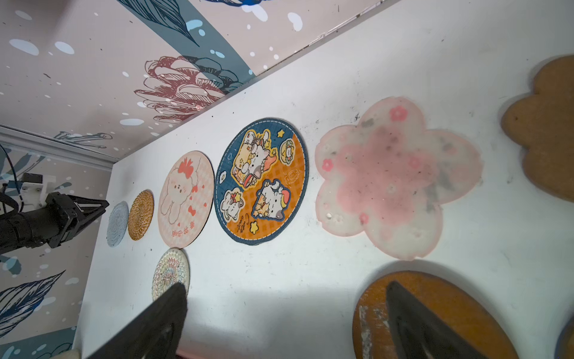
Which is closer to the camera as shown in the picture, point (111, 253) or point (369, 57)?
point (369, 57)

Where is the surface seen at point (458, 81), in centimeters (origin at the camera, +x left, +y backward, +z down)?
(-16.9, -19.6, -8.7)

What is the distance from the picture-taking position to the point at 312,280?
0.228 metres

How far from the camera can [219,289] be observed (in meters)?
0.297

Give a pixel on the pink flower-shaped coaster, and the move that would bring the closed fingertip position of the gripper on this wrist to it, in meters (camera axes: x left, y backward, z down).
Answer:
[395, 186], offset (-0.110, -0.108, -0.042)

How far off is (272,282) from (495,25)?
0.342 metres

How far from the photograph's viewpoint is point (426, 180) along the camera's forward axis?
19.0 cm

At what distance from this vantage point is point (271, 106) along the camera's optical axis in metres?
0.327

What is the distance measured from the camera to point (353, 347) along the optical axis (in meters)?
0.183

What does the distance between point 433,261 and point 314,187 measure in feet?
0.437

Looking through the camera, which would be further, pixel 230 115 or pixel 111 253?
pixel 111 253

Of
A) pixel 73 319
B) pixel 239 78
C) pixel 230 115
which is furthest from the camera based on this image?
pixel 73 319

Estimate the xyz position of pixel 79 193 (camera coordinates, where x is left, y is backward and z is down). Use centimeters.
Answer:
(64.5, -63.0, 4.7)

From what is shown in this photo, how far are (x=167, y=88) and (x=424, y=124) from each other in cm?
46.9

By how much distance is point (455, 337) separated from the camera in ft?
0.206

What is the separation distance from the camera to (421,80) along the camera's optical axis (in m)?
0.214

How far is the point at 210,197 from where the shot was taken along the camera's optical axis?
1.156 feet

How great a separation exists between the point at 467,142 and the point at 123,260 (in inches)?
25.77
